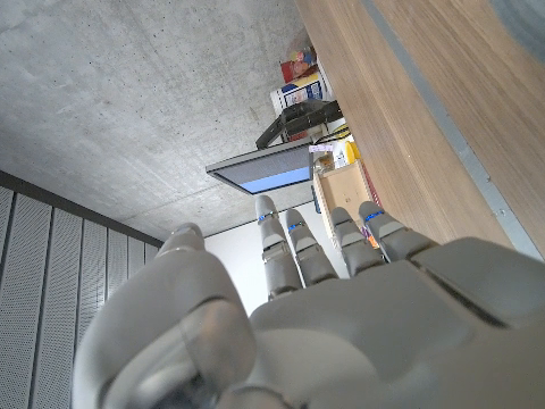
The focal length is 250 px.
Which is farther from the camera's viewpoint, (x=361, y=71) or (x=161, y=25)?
(x=161, y=25)

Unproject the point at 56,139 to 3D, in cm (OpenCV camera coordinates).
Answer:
(-104.0, -28.7, 115.9)

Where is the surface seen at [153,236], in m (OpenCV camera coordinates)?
(-1.111, 0.279, 2.268)

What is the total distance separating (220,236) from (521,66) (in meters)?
2.529

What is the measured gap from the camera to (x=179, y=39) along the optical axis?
0.955 m

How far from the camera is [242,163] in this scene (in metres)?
0.851

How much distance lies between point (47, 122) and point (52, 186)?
50.9 centimetres

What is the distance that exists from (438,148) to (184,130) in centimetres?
127.0

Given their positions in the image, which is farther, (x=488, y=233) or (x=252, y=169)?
(x=252, y=169)

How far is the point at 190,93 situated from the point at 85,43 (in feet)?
1.315

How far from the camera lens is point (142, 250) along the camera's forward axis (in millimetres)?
2080

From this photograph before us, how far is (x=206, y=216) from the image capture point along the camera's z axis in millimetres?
2203

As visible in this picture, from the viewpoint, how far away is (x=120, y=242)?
1.873 metres

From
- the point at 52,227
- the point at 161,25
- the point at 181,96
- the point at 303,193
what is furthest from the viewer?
the point at 303,193

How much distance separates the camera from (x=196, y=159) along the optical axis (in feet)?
5.059

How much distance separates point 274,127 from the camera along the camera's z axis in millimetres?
996

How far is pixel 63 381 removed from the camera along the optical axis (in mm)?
1163

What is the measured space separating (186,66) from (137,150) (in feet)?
1.811

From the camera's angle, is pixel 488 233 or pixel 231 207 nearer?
pixel 488 233

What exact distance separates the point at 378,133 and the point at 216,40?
2.778 ft

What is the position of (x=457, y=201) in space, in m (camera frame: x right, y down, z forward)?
(0.185, -0.002, 0.267)

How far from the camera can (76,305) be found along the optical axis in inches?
53.66

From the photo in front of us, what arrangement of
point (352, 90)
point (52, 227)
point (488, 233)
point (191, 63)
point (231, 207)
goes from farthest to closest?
1. point (231, 207)
2. point (52, 227)
3. point (191, 63)
4. point (352, 90)
5. point (488, 233)
